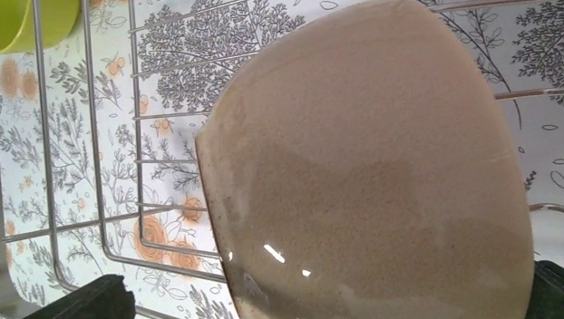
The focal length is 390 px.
Along the camera's viewing axis, point (117, 248) is 34.3 cm out.
The camera is separated from the tan bowl @ (369, 171) by 8.0 cm.
Between point (28, 136) and point (547, 0), the object deeper in the scene is point (28, 136).
The depth at point (17, 191) is 43.6 cm.
